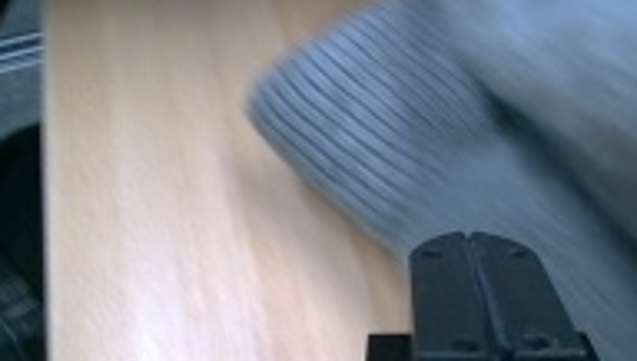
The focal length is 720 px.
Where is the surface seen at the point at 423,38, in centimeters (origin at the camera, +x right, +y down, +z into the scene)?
(2.9, -3.9, 20.1)

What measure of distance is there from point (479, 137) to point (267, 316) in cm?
7.2

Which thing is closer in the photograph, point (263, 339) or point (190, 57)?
point (263, 339)

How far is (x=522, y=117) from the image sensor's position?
182 millimetres

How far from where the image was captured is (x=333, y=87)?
0.648 feet

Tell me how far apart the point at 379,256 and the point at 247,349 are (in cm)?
4.2

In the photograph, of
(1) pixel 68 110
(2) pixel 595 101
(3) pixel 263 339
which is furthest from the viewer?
(1) pixel 68 110

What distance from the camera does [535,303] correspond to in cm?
8.4

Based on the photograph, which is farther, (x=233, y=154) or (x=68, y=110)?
(x=68, y=110)

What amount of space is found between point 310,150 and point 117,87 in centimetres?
8.9

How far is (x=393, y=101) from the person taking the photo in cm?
19.3

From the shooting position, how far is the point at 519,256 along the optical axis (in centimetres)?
10.2

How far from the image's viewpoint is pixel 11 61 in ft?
4.075

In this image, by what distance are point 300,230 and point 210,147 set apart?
0.148 feet

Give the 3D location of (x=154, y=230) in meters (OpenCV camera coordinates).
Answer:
(-0.046, 0.015, 0.211)

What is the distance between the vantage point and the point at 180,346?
185 mm

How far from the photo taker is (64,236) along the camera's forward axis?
21.4 cm

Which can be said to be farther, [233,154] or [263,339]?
[233,154]

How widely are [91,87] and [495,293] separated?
19.9cm

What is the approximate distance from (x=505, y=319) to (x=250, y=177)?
0.475 feet

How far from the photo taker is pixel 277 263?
0.197 metres

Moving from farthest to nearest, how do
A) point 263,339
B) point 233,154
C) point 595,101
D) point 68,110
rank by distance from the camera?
point 68,110 → point 233,154 → point 263,339 → point 595,101

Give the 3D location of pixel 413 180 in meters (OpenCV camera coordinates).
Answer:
(0.025, 0.000, 0.185)
